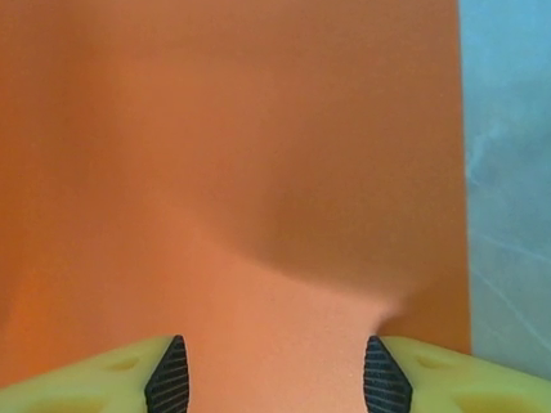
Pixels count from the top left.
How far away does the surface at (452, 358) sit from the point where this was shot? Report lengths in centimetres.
8

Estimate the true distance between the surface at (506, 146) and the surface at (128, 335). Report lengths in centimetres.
10

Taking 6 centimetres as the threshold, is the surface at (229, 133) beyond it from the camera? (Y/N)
Y

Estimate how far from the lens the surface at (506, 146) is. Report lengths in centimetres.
6

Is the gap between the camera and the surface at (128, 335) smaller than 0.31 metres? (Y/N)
Y

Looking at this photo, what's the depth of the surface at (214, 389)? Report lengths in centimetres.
12

